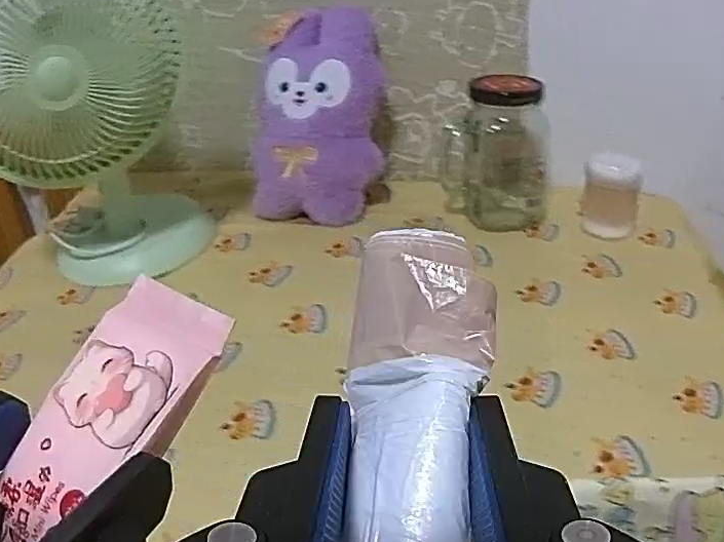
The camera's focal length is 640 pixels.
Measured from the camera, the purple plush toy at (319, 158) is 601 mm away.
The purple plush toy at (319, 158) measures 114 mm across.
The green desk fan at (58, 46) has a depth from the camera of 402 mm.
